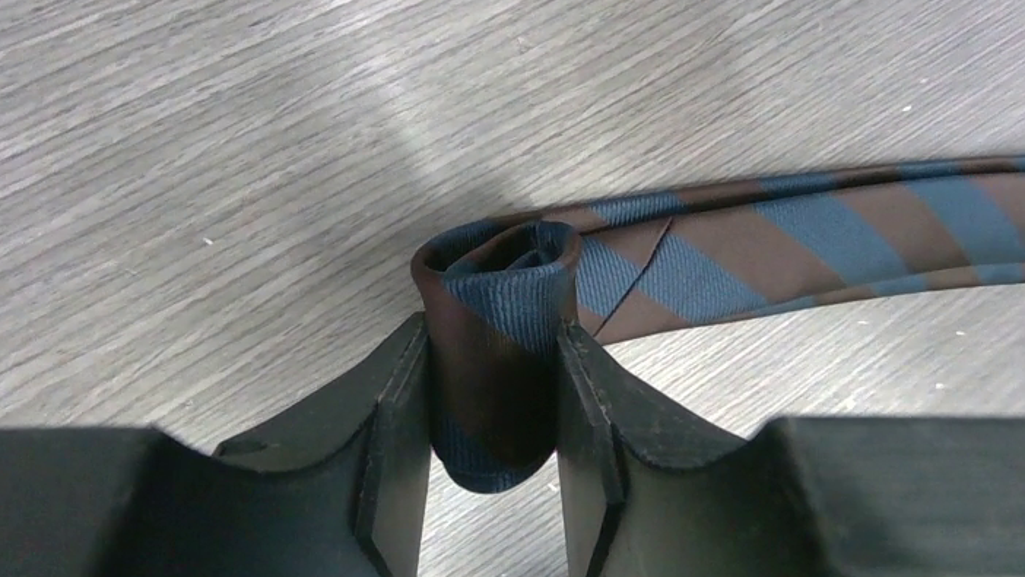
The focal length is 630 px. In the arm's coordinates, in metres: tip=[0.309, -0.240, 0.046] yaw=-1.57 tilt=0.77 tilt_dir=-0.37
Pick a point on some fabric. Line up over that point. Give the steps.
Fabric: at (710, 254)
Spot straight below the gripper: (488, 327)
Error right in the image ≈ 0.083 m
Error up in the image ≈ 0.009 m
Image right, in the arm's axes = (cos(yaw), sin(yaw)) = (cos(-1.57), sin(-1.57)) = (0.001, -1.000)
Image up, in the arm's axes = (-sin(yaw), cos(yaw)) = (1.000, 0.001)
Move = error right * image right + error up * image up = 0.083 * (0.001, -1.000) + 0.009 * (1.000, 0.001) = (0.009, -0.083) m
New position = tip + move = (0.309, -0.240) + (0.009, -0.083) = (0.318, -0.323) m
Length of the move = sqrt(0.009^2 + (-0.083)^2) = 0.083 m
Lined up before moving (within 0.02 m)? 0.083 >= 0.02, so no
